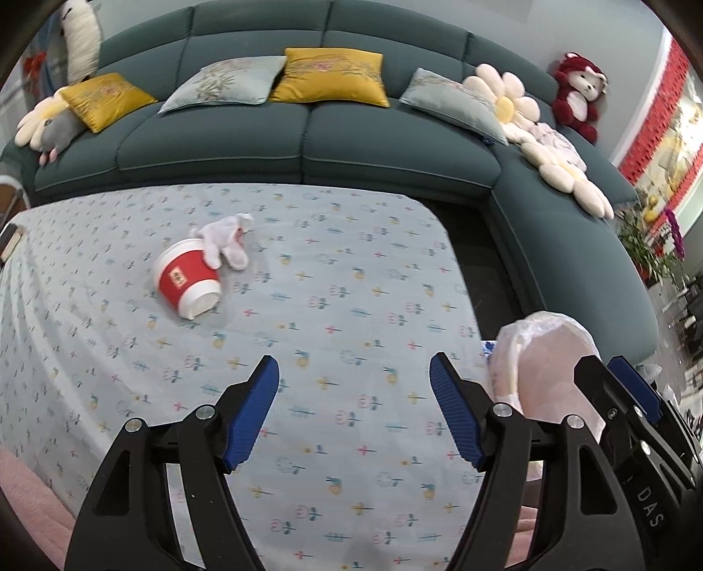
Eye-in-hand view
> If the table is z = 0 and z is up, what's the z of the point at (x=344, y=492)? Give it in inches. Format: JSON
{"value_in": 0.0}
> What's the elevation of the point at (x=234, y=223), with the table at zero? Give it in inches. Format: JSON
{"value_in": 1.8}
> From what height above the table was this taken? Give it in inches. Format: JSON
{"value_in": 10.9}
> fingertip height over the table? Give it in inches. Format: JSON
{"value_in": 6.0}
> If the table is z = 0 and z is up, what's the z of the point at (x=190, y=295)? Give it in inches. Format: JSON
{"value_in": 1.4}
